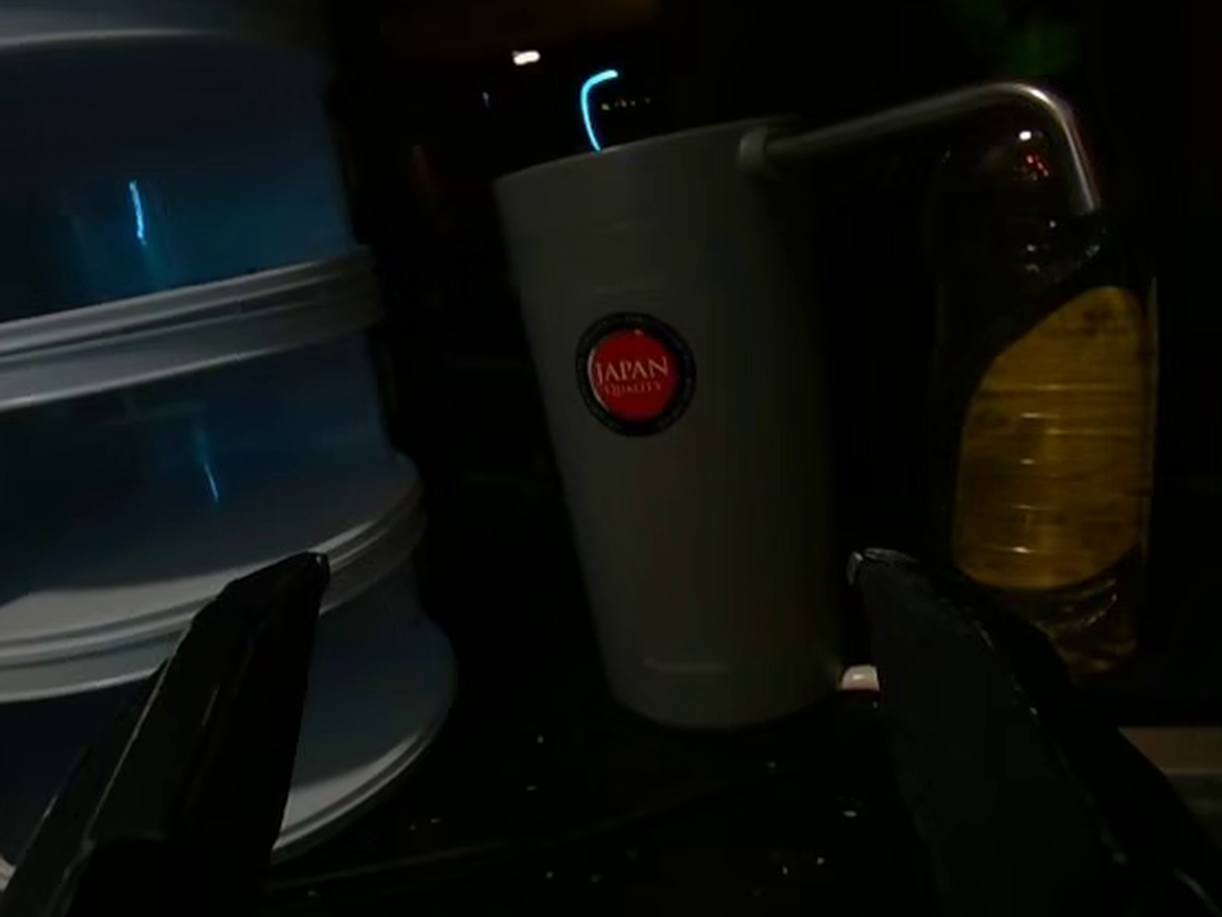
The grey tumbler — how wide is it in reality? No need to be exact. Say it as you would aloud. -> Four inches
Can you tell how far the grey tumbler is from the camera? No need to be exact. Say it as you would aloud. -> Thirteen inches
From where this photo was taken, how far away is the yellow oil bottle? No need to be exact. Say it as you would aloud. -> Fourteen inches
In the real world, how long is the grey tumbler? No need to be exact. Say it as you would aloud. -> Nine inches
